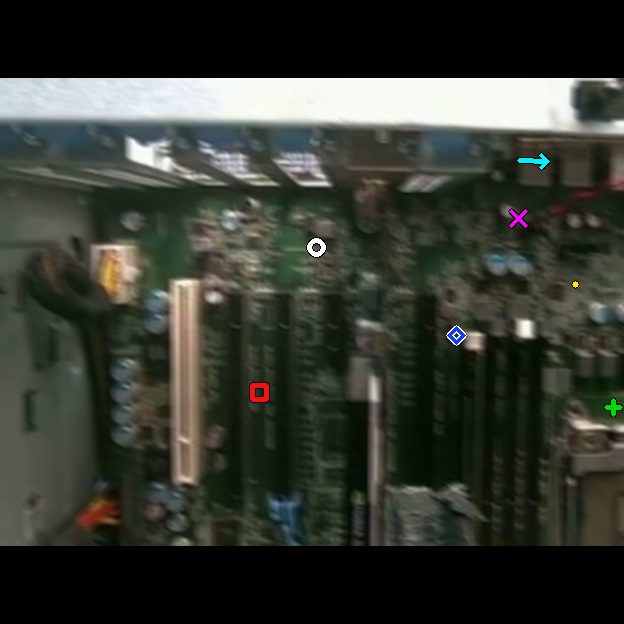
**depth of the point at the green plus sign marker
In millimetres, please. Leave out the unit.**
312

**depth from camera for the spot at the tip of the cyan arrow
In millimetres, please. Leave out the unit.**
290

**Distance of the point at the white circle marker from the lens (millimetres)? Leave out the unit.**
314

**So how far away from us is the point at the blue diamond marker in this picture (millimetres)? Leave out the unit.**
314

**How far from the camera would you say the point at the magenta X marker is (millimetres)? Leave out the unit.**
306

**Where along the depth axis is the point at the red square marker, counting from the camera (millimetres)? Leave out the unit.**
321

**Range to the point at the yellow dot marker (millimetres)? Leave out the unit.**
308

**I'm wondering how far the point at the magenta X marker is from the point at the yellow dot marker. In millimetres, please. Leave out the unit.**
39

